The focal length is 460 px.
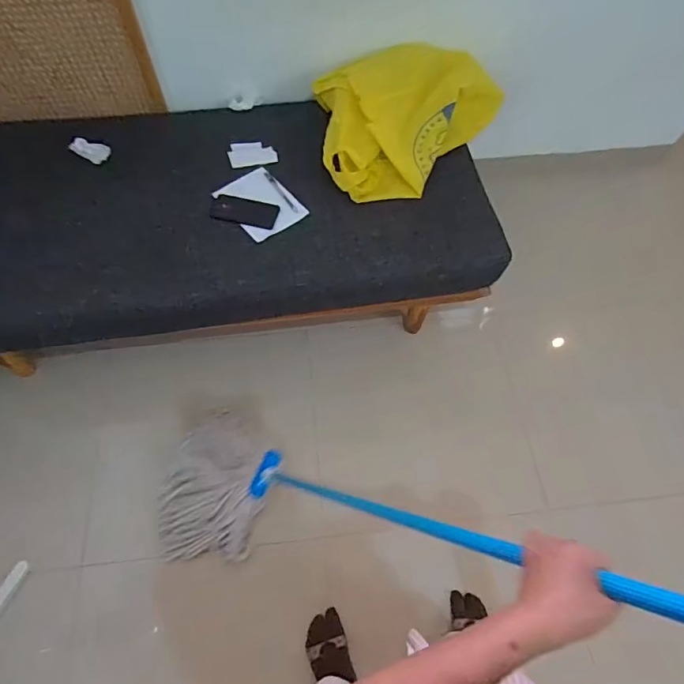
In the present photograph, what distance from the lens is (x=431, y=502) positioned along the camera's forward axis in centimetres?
127.9

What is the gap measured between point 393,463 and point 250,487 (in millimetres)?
411

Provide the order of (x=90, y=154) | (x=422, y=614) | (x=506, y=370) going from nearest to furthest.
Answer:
1. (x=422, y=614)
2. (x=90, y=154)
3. (x=506, y=370)

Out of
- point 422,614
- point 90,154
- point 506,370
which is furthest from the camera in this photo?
point 506,370

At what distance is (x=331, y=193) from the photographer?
119.9 centimetres

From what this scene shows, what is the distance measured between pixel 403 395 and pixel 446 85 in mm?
845

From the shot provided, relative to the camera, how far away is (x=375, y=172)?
3.953ft

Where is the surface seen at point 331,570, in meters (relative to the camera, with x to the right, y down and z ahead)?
(-0.027, 0.570, 1.139)

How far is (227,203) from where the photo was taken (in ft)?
3.917

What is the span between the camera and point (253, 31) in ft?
4.267

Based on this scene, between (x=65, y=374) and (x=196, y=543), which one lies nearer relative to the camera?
(x=196, y=543)

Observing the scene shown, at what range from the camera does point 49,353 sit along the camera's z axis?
1.332m

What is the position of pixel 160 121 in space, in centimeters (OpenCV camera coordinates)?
(-51.9, -63.2, 130.8)

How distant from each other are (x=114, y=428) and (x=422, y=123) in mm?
1238

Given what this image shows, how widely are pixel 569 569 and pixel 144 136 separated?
1389mm

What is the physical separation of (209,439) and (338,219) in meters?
0.661

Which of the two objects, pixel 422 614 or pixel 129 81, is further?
pixel 129 81

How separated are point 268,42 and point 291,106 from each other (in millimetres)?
191

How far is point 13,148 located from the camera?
1216 millimetres

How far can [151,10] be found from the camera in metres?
1.149

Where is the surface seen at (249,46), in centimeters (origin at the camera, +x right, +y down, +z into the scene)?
(-26.7, -84.8, 131.2)

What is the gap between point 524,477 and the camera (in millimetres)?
1355

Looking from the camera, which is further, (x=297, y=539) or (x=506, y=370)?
(x=506, y=370)
